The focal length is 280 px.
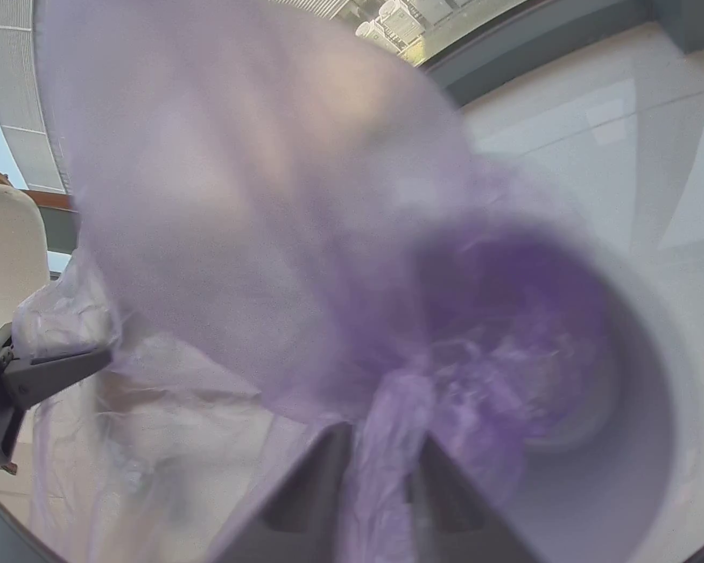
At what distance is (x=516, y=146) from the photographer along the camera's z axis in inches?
12.61

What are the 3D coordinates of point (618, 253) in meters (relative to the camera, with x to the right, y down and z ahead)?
(0.279, -0.030, 0.218)

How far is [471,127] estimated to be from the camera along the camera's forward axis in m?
0.378

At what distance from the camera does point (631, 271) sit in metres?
0.205

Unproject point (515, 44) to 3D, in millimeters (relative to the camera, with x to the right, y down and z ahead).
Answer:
(218, -331, 275)

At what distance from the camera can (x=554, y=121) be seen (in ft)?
0.916

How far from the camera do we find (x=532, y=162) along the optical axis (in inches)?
11.89

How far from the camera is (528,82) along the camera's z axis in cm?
30.5

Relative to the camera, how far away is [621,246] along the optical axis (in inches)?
8.49

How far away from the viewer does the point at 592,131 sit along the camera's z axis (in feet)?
0.791

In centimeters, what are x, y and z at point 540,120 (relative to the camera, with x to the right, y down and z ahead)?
(24.9, -21.9, 29.4)

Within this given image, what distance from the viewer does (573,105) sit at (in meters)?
0.258
